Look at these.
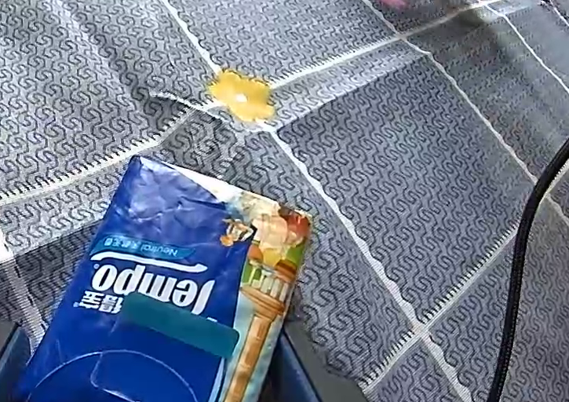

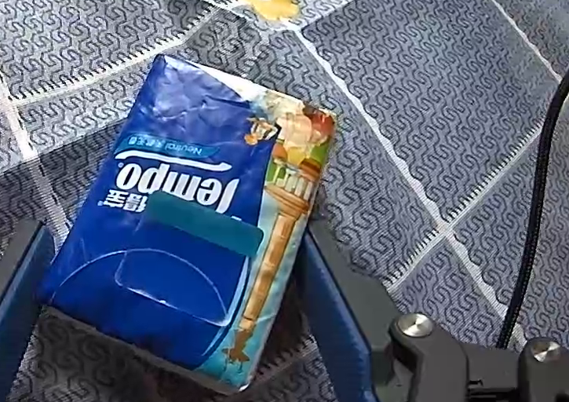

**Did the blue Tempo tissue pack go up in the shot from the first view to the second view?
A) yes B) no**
A

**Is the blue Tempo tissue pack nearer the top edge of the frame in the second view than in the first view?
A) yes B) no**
A

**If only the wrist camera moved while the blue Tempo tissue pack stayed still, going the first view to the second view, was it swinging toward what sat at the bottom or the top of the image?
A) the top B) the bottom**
B

